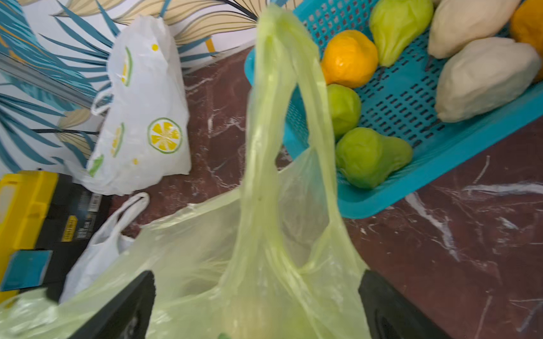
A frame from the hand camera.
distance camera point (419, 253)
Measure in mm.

270 mm, roughly.

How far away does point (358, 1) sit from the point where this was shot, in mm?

314 mm from the camera.

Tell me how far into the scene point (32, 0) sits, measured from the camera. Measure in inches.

It's roughly 15.5 in from the lens.

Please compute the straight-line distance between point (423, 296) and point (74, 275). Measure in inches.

Estimated: 25.4 in.

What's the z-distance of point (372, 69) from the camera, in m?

Maybe 0.301 m.

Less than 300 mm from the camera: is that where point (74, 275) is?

No

